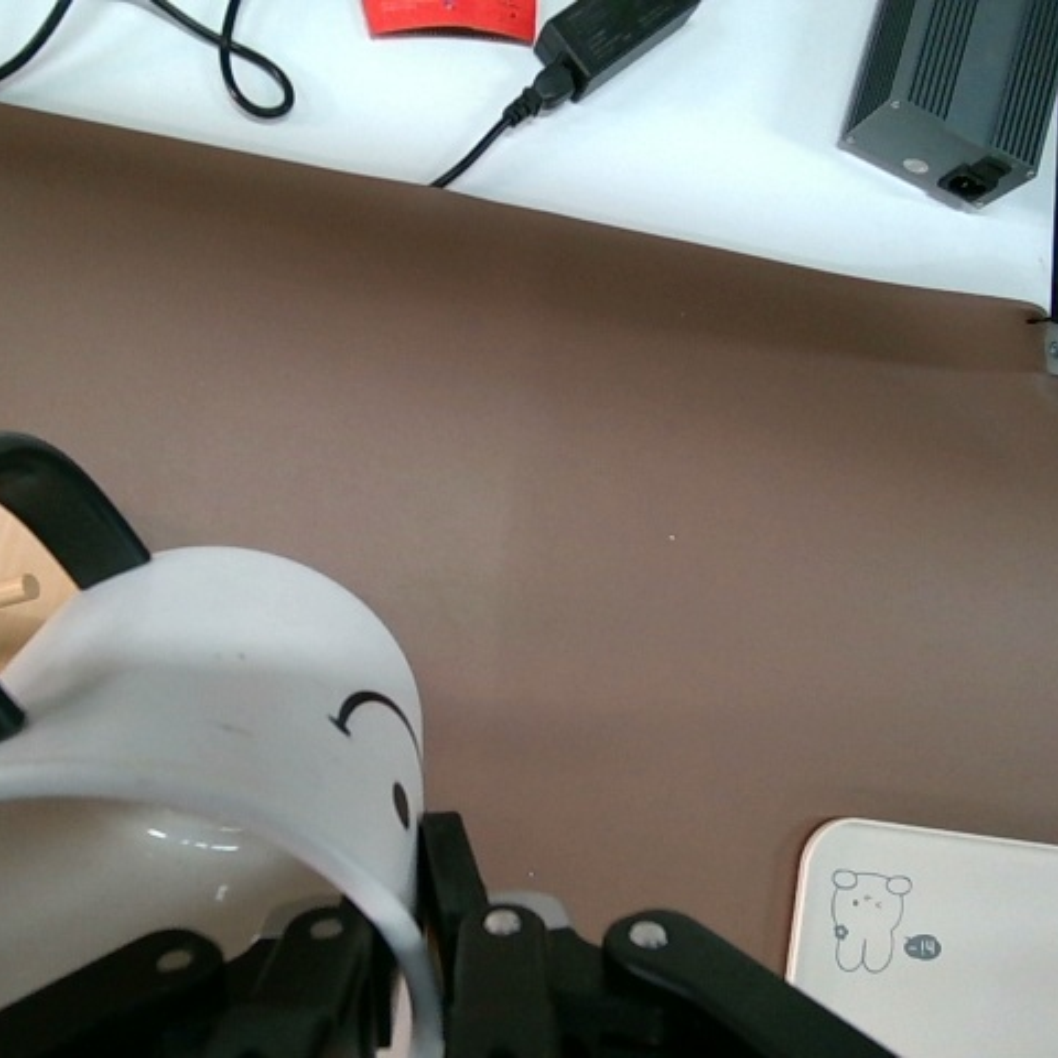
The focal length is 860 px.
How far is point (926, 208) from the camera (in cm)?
61.4
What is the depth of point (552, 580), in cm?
51.9
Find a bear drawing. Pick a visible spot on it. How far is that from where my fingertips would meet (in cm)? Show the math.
Where the fingertips would meet: at (423, 861), depth ≈ 16.4 cm
Bear drawing: at (869, 902), depth ≈ 54.8 cm
Ahead = object depth − fingertip depth = 54.8 − 16.4 = 38.4 cm
Right of the fingertips ≈ 26.4 cm
Down from the fingertips ≈ 17.3 cm
Distance = √(ahead² + right² + down²) = √(38.4² + 26.4² + 17.3²) = 49.7 cm
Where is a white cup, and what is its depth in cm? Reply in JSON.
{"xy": [208, 770], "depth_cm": 10.5}
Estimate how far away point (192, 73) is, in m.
0.502
